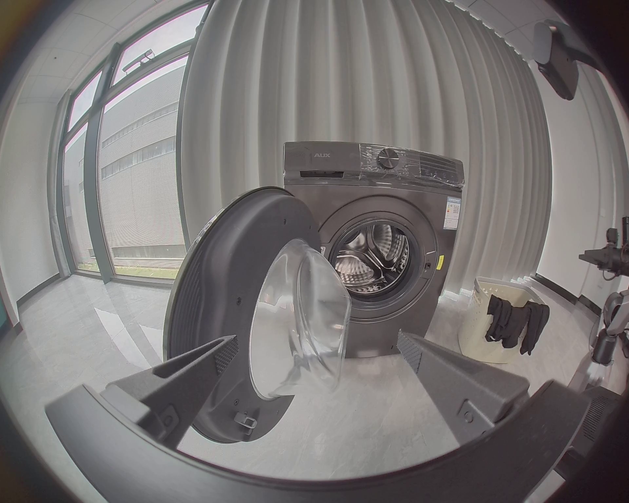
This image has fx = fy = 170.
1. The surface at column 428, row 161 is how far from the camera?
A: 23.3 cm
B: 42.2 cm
B
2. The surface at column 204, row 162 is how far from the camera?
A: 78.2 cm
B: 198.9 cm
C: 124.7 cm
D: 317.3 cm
A
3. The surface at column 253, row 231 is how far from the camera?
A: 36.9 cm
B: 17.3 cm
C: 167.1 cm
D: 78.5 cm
B
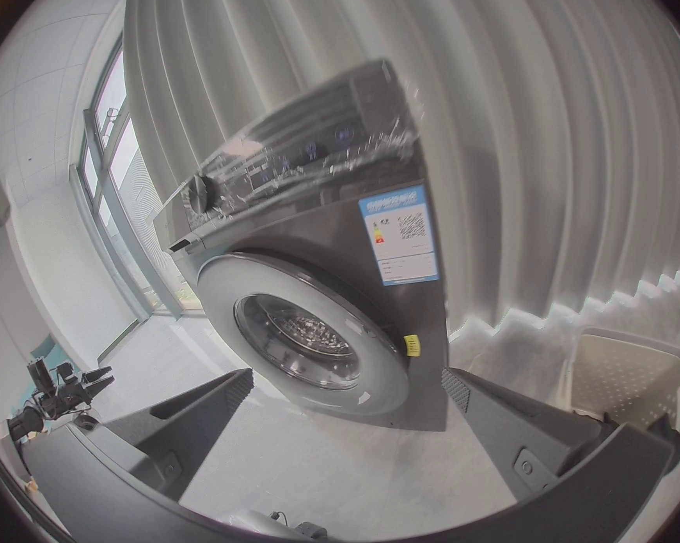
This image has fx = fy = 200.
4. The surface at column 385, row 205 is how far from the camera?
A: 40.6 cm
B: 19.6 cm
B
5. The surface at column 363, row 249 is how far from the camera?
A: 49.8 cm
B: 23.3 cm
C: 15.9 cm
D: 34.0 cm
B
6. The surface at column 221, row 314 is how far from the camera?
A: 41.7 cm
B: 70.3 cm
A
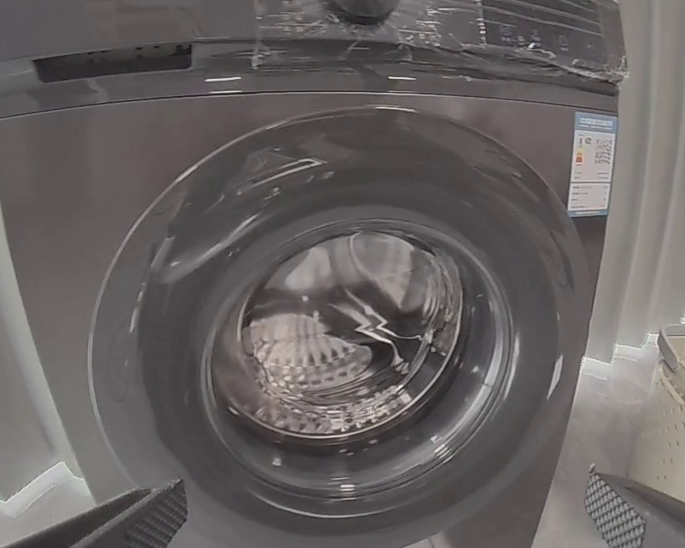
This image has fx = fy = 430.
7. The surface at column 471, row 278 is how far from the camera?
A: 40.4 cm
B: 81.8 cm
A
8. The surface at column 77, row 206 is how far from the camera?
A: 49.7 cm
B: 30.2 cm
B
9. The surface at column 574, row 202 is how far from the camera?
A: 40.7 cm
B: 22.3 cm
A
